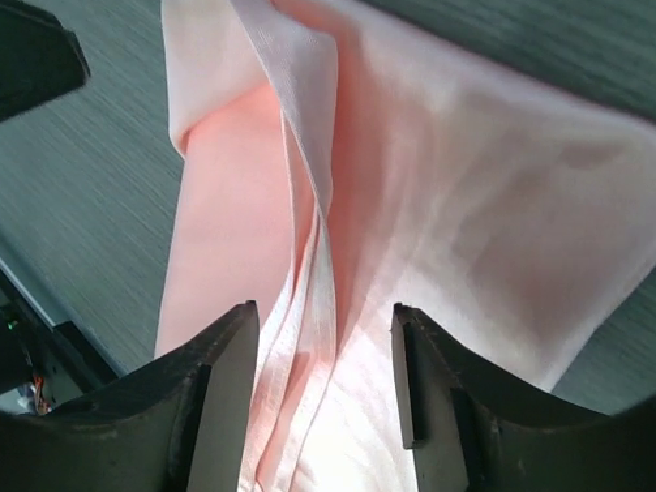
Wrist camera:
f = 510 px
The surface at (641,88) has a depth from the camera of 116 mm.
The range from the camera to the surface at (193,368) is 94 mm.
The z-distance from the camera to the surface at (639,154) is 114 mm.
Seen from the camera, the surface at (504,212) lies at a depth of 136 mm.
